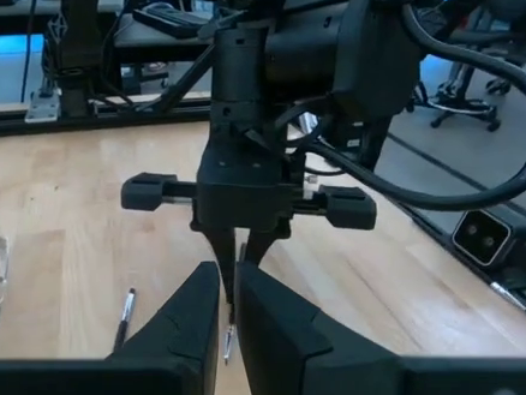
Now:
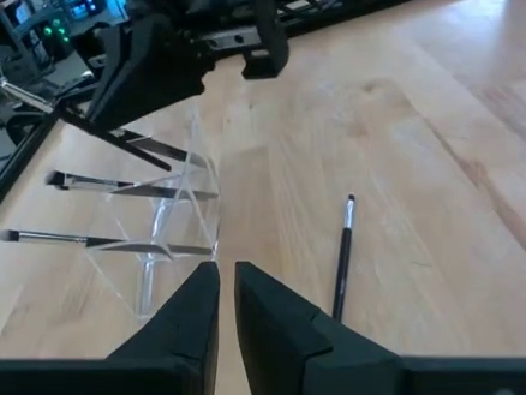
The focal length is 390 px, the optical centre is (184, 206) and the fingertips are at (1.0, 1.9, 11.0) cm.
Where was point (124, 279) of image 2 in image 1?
out of view
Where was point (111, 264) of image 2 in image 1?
out of view
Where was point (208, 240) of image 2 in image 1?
out of view
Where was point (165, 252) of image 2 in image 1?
out of view
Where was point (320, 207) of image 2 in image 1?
[103, 298]
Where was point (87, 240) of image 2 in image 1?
out of view
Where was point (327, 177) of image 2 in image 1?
[115, 268]
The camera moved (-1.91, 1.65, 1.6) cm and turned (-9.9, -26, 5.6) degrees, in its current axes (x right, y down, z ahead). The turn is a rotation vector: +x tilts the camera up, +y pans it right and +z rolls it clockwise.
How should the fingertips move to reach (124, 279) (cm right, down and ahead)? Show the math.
Match in image 1: out of view, so can't triangulate
Depth ≈ 31.8 cm
Right of the camera = (x − centre x) × depth ÷ focal length = (124 − 184) × 31.8 ÷ 390 = -4.9 cm
Down from the camera = (y − centre y) × depth ÷ focal length = (279 − 206) × 31.8 ÷ 390 = 6.0 cm
From the fingertips = (right, down, depth) − fingertips = (-4.9, 6.0, 31.8) − (1.0, 1.9, 11.0) = (-5.9, 4.1, 20.8) cm
Between the fingers? no
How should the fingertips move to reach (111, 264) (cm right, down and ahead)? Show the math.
Match in image 1: out of view, so can't triangulate
Depth ≈ 33.7 cm
Right of the camera = (x − centre x) × depth ÷ focal length = (111 − 184) × 33.7 ÷ 390 = -6.3 cm
Down from the camera = (y − centre y) × depth ÷ focal length = (264 − 206) × 33.7 ÷ 390 = 5.0 cm
From the fingertips = (right, down, depth) − fingertips = (-6.3, 5.0, 33.7) − (1.0, 1.9, 11.0) = (-7.3, 3.1, 22.7) cm
Between the fingers? no
